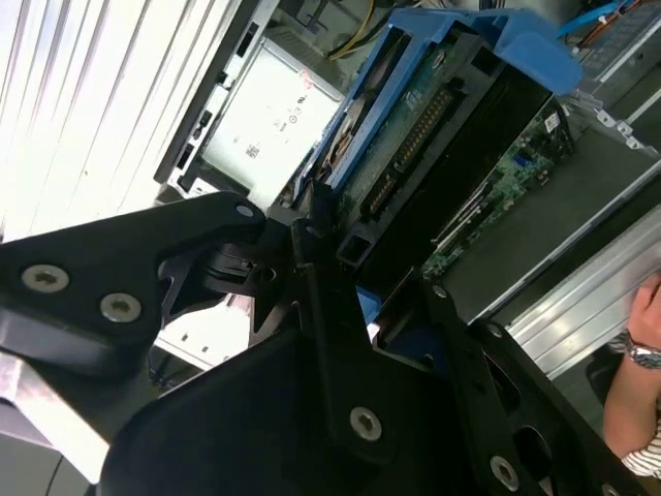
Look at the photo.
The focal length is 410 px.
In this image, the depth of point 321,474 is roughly 6 cm.
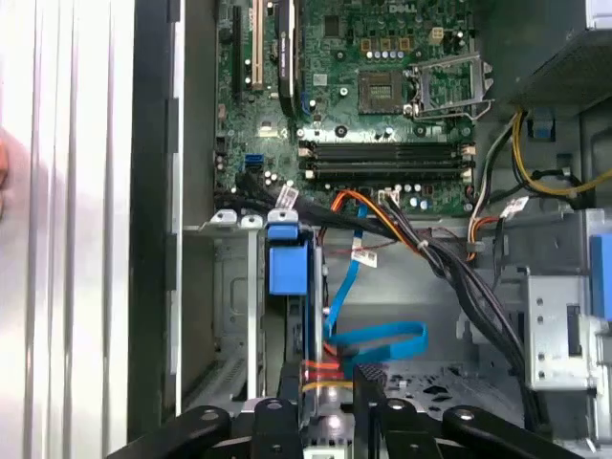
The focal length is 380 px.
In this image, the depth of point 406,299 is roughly 37 cm.
